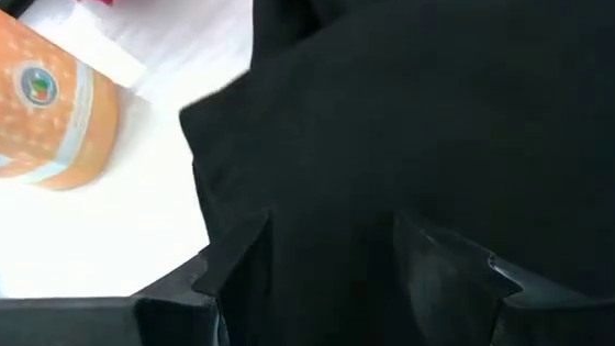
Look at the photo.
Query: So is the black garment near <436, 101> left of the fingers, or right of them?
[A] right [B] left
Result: A
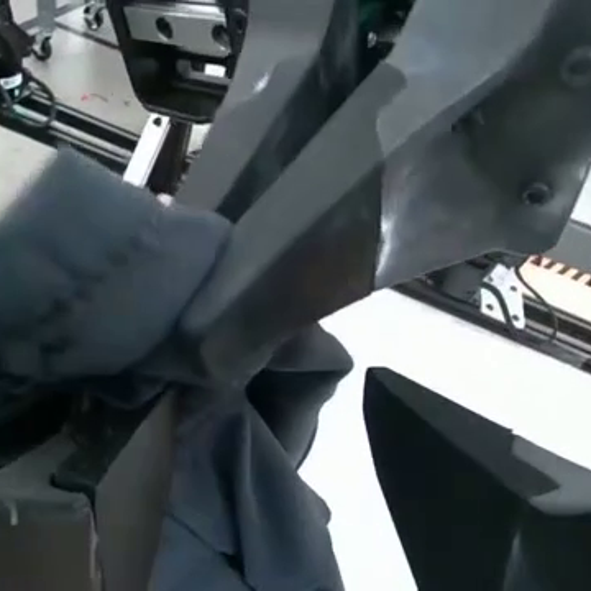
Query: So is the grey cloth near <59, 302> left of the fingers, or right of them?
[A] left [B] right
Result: A
